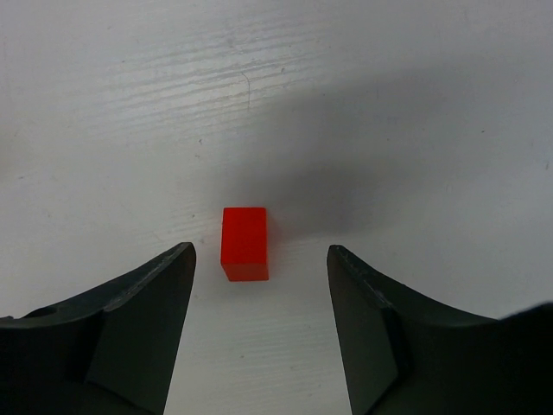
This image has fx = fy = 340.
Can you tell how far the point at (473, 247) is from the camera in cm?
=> 20.1
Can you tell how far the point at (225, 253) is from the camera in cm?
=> 18.2
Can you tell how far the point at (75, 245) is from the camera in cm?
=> 20.7
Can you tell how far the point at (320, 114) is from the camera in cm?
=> 18.0
